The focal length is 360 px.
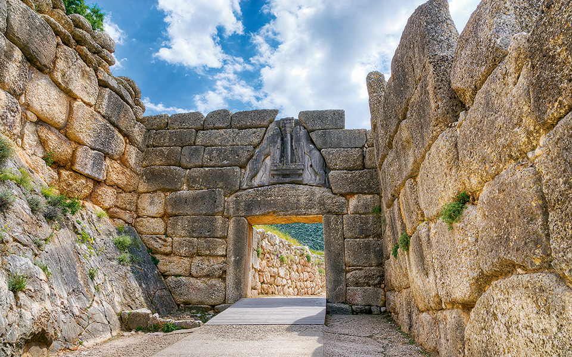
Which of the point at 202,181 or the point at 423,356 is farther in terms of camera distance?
the point at 202,181

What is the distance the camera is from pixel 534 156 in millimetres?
1744

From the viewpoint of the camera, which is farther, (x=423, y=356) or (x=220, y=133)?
(x=220, y=133)

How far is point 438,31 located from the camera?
3.17 m

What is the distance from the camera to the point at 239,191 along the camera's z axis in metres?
6.93

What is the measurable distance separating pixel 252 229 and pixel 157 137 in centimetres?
281

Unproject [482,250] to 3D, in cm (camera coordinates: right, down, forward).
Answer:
(122, 45, 222)

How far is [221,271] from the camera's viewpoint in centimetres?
653

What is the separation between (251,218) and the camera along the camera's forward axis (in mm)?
6844

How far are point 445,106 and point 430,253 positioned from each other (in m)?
1.32

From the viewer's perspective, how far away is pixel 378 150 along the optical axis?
5777mm

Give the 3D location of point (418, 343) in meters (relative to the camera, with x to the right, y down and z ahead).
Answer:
(1.40, 1.74, 3.78)

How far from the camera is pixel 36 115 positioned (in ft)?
16.1

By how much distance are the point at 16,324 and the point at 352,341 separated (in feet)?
10.9

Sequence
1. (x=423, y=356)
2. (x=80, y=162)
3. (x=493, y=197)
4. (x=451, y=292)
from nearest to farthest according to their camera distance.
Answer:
(x=493, y=197)
(x=451, y=292)
(x=423, y=356)
(x=80, y=162)

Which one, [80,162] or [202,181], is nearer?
[80,162]

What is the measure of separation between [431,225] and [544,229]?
5.40 feet

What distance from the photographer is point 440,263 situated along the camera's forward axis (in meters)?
3.00

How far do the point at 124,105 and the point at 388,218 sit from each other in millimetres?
5288

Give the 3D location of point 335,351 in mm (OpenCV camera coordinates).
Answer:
(483, 1708, 3514)

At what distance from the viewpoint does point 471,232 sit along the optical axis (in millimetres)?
2396

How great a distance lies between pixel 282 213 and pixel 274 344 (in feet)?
10.6

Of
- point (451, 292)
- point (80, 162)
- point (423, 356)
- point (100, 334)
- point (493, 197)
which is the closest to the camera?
point (493, 197)
